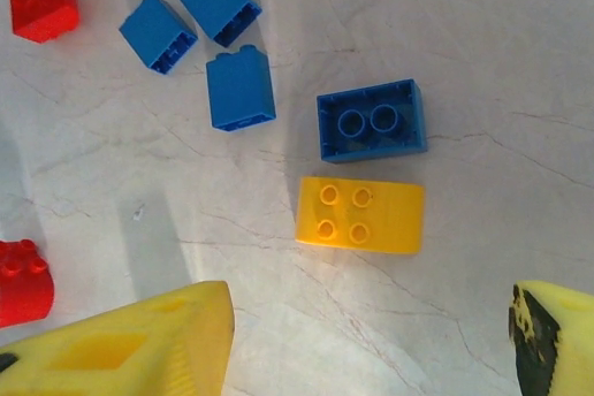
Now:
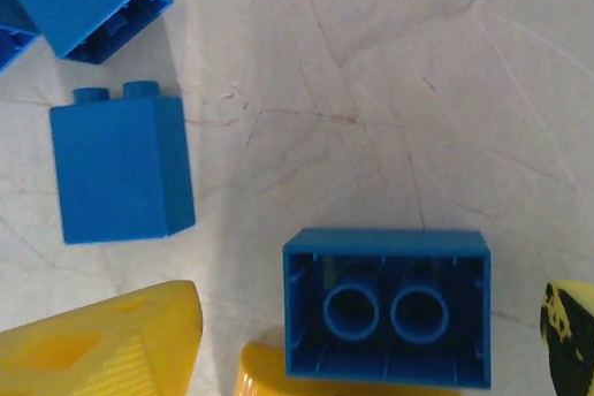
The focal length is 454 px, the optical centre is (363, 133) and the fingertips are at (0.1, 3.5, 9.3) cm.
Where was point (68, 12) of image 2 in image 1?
[215, 17]
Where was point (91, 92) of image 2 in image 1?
[224, 54]
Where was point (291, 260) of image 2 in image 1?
[321, 101]
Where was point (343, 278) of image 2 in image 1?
[346, 107]
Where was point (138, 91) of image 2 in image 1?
[246, 48]
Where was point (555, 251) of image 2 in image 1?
[462, 97]
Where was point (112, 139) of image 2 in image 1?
[235, 71]
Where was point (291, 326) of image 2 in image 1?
[322, 135]
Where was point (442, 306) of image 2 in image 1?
[394, 111]
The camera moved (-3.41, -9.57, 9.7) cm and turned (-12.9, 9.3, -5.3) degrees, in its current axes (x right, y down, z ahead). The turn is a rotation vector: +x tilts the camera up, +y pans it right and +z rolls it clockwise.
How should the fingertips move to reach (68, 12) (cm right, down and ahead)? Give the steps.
Same point in image 1: (215, 17)
Lens distortion: small
Without the rotation = (215, 17) rotated by (12.9, -9.3, 5.3) degrees = (127, -134)
Disparity in y = -134 - 12 = -146 px
Pixels from centre = -134 - 133 = -267 px
Depth = (focal length · move down - pixels from centre · move ahead) / disparity = (454 · (-9.57) - (-267) · 9.7) / (-146) = (-4344.78 - (-2589.9)) / (-146) = -1754.88 / (-146) = 12.0 cm
Right of the camera = (x - centre x) · depth / focal length = (68 - 363) · 12.0 / 454 = -7.8 cm
Down from the camera = (y - centre y) · depth / focal length = (12 - 133) · 12.0 / 454 = -3.2 cm
Offset = (right, down, depth) - fingertips = (-7.8, -3.2, 12.0) - (0.1, 3.5, 9.3) = (-7.9, -6.7, 2.7) cm
If I closed now, would that point be between the fingertips? no
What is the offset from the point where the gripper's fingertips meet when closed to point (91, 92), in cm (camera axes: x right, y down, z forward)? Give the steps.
Same point in image 1: (224, 54)
Lens distortion: small
Without the rotation = (224, 54) rotated by (12.9, -9.3, 5.3) degrees = (138, -86)
Disparity in y = -86 - 92 = -178 px
Pixels from centre = -86 - 133 = -219 px
Depth = (focal length · move down - pixels from centre · move ahead) / disparity = (454 · (-9.57) - (-219) · 9.7) / (-178) = (-4344.78 - (-2124.3)) / (-178) = -2220.48 / (-178) = 12.5 cm
Right of the camera = (x - centre x) · depth / focal length = (91 - 363) · 12.5 / 454 = -7.5 cm
Down from the camera = (y - centre y) · depth / focal length = (92 - 133) · 12.5 / 454 = -1.1 cm
Offset = (right, down, depth) - fingertips = (-7.5, -1.1, 12.5) - (0.1, 3.5, 9.3) = (-7.6, -4.6, 3.2) cm
If I closed now, would that point be between the fingertips? no
